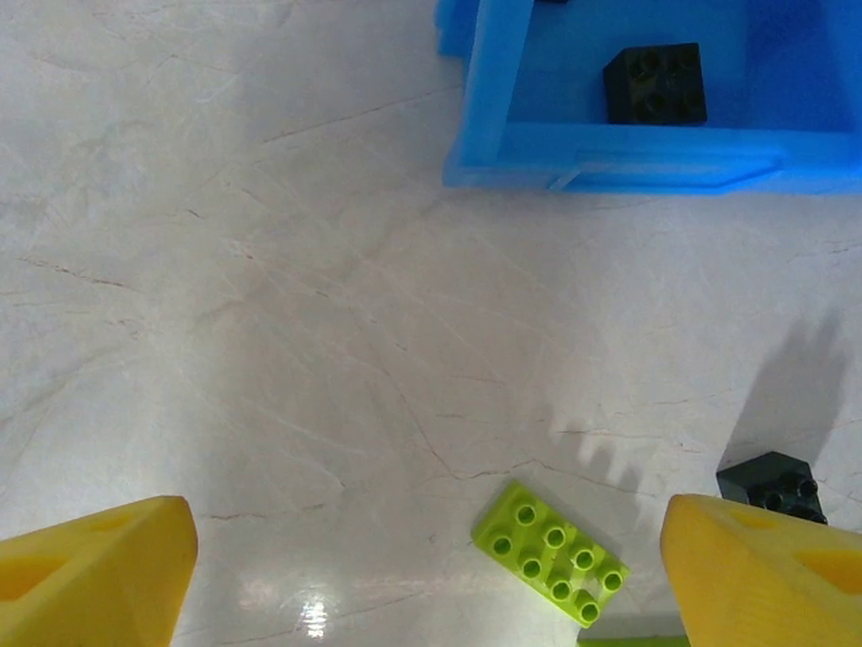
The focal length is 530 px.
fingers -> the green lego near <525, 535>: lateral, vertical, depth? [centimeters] Right: 4.2 centimeters, down: 10.3 centimeters, forward: 9.1 centimeters
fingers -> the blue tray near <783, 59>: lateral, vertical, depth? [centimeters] Right: 14.5 centimeters, up: 7.6 centimeters, forward: 16.9 centimeters
